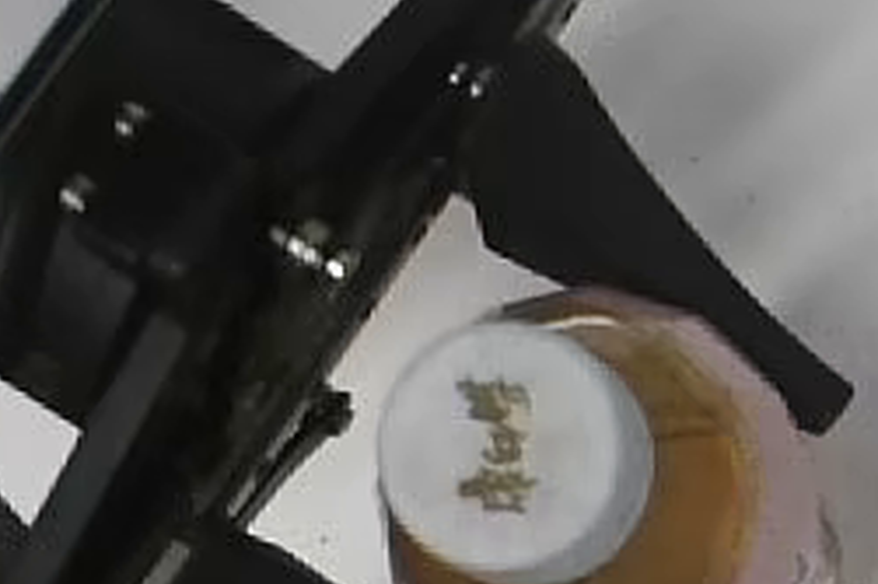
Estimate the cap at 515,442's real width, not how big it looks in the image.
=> About 1.3 inches, judging by the image.
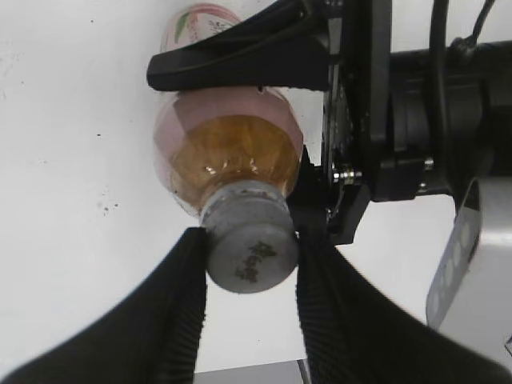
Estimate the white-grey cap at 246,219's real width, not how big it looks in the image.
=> About 0.9 inches, judging by the image.
